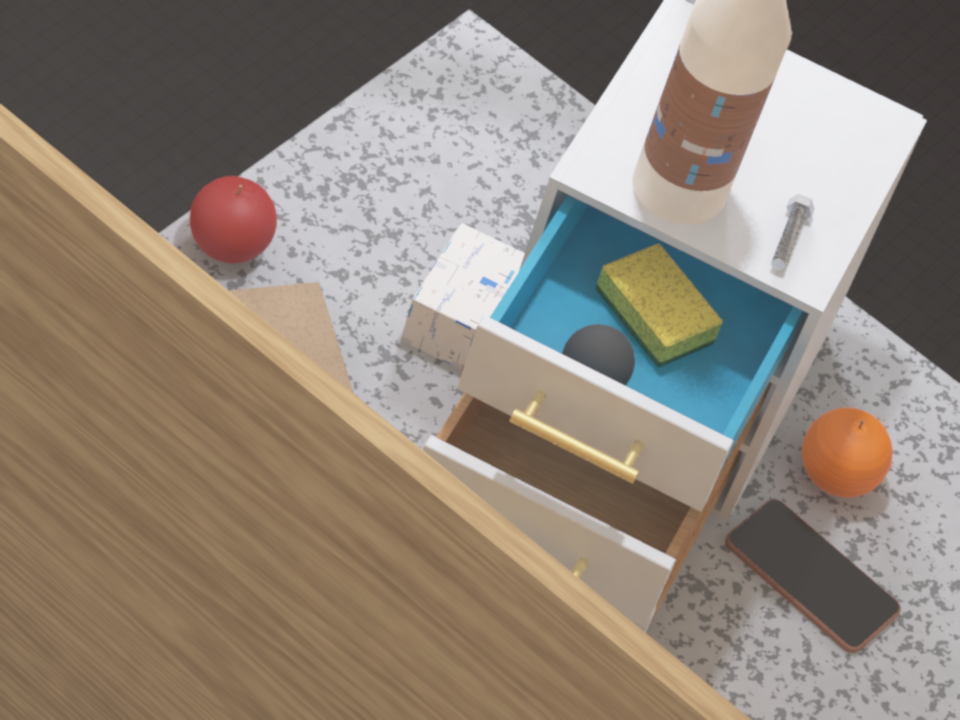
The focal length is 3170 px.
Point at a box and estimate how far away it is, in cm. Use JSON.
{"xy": [460, 294], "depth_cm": 267.0}
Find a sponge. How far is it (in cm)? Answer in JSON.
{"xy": [658, 305], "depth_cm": 248.1}
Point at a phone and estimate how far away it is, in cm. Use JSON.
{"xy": [813, 575], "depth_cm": 262.5}
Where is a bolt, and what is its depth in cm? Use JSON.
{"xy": [788, 238], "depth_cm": 245.0}
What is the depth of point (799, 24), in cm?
435.0
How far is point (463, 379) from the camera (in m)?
2.419
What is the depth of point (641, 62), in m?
2.557
